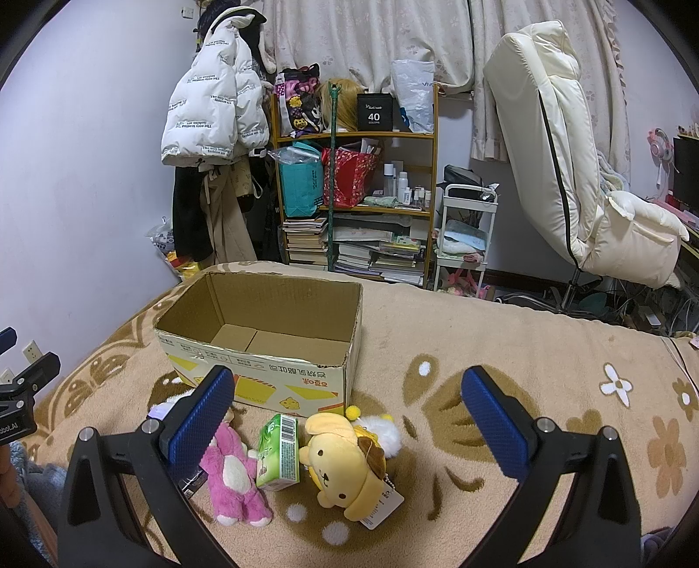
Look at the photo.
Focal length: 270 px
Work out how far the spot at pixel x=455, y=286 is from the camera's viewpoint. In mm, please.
The depth is 1164 millimeters.
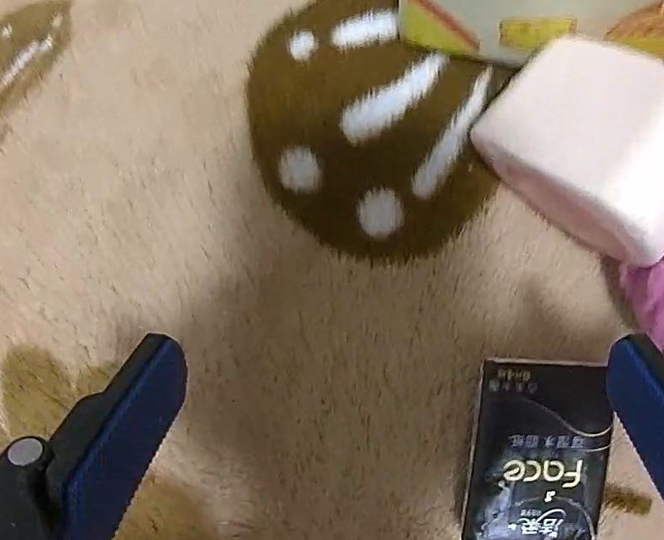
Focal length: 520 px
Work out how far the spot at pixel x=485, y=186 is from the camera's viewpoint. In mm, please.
The depth is 187 millimeters.
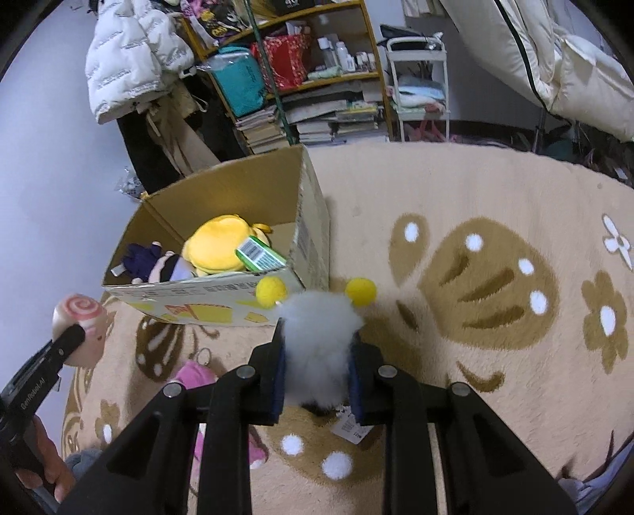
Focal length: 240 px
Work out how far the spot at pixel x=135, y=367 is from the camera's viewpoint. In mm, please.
The depth is 264 millimeters.
